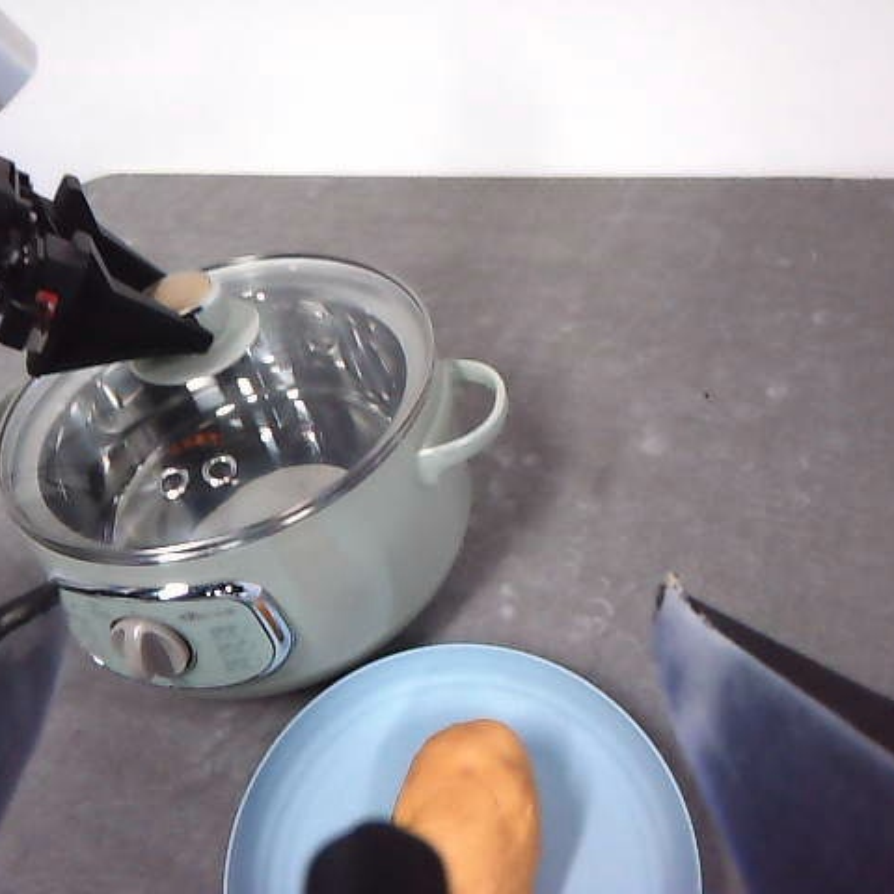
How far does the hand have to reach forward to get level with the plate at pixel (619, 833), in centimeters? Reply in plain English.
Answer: In the gripper's forward direction, the gap from the tips to the plate at pixel (619, 833) measures 16.5 centimeters.
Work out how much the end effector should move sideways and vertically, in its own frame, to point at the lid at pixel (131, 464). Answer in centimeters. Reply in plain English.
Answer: In the gripper frame, pointing the fingers straight at the lid at pixel (131, 464) calls for a shift of 14.1 centimeters left and 12.5 centimeters down.
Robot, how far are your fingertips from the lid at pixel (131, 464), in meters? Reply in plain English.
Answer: The Euclidean distance from the gripper fingertips to the lid at pixel (131, 464) is 0.405 meters.
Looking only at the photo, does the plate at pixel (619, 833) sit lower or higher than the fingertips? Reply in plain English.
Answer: In the photo, the plate at pixel (619, 833) appears lower than the fingertips.
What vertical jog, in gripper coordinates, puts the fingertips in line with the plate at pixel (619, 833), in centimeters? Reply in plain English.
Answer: The up/down move of the end effector in its own frame that lines it up with the plate at pixel (619, 833) is 21.8 centimeters down.
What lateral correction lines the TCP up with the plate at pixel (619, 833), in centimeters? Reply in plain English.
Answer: For the fingers to line up with the plate at pixel (619, 833), the hand should shift 11.1 centimeters right.
